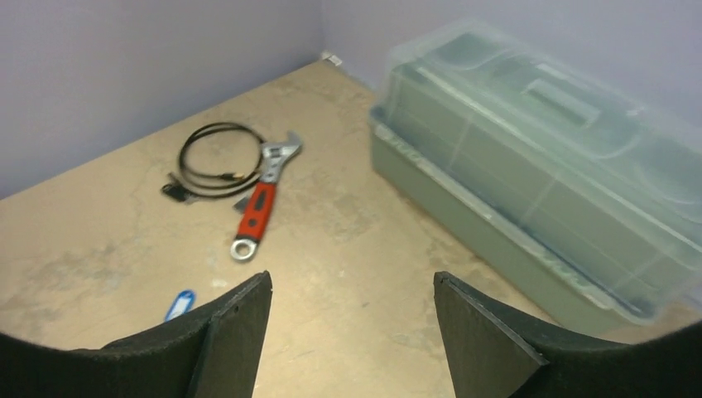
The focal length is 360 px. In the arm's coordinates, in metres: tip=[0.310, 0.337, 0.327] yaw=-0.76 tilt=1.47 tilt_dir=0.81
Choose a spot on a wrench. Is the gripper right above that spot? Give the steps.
Wrench: at (260, 208)
Spot straight below the gripper: below the image
Offset right in the image ≈ -0.122 m
Offset up in the image ≈ 0.248 m
Image right, in the arm's axes = (cos(yaw), sin(yaw)) = (cos(-0.76), sin(-0.76)) = (0.725, -0.689)
Image up, in the arm's axes = (-sin(yaw), cos(yaw)) = (0.689, 0.725)
Move = offset right · image right + offset up · image up = -0.122 · (0.725, -0.689) + 0.248 · (0.689, 0.725) = (0.082, 0.264) m
Goal = tip + move = (0.310, 0.337) + (0.082, 0.264) = (0.392, 0.601) m
Distance to move = √(0.082² + 0.264²) = 0.276 m
Lined up (within 0.02 m)? 0.276 ≥ 0.02, so no
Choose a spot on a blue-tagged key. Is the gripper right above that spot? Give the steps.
Blue-tagged key: at (178, 304)
Spot straight below the gripper: below the image
Offset right in the image ≈ -0.203 m
Offset up in the image ≈ 0.102 m
Image right, in the arm's axes = (cos(yaw), sin(yaw)) = (cos(-0.76), sin(-0.76)) = (0.725, -0.689)
Image up, in the arm's axes = (-sin(yaw), cos(yaw)) = (0.689, 0.725)
Move = offset right · image right + offset up · image up = -0.203 · (0.725, -0.689) + 0.102 · (0.689, 0.725) = (-0.077, 0.214) m
Goal = tip + move = (0.310, 0.337) + (-0.077, 0.214) = (0.233, 0.551) m
Distance to move = √((-0.077)² + 0.214²) = 0.227 m
Lined up (within 0.02 m)? 0.227 ≥ 0.02, so no
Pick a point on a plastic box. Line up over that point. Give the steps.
Plastic box: at (539, 166)
Spot straight below the gripper: below the image
Offset right in the image ≈ 0.199 m
Offset up in the image ≈ 0.188 m
Image right, in the arm's axes = (cos(yaw), sin(yaw)) = (cos(-0.76), sin(-0.76)) = (0.725, -0.689)
Image up, in the arm's axes = (-sin(yaw), cos(yaw)) = (0.689, 0.725)
Move = offset right · image right + offset up · image up = 0.199 · (0.725, -0.689) + 0.188 · (0.689, 0.725) = (0.274, -0.001) m
Goal = tip + move = (0.310, 0.337) + (0.274, -0.001) = (0.584, 0.336) m
Distance to move = √(0.274² + (-0.001)²) = 0.274 m
Lined up already (within 0.02 m)? 0.274 ≥ 0.02, so no
